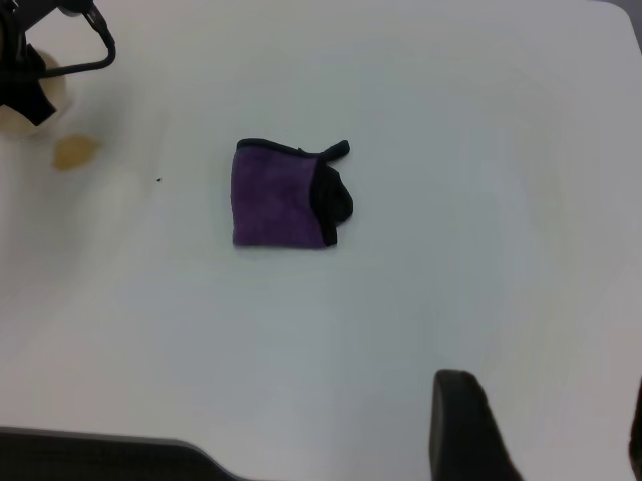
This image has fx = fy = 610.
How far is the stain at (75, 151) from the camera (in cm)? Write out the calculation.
Real size: about 4.4 cm
Edges: (55, 156), (101, 146)
Size in pixels = sqrt((101 - 55)^2 + (156 - 146)^2) = 47 px
Distance from the camera = focal length * real size / size in pixels = 610 * 4.4 / 47 = 57.1 cm
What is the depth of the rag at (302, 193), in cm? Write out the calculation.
Real size: about 11.1 cm
Edges: (230, 192), (349, 195)
Size in pixels = sqrt((349 - 230)^2 + (195 - 192)^2) = 119 px
Distance from the camera = focal length * real size / size in pixels = 610 * 11.1 / 119 = 56.9 cm
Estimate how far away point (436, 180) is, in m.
0.605
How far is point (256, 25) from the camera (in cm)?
71.7
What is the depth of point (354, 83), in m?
0.672
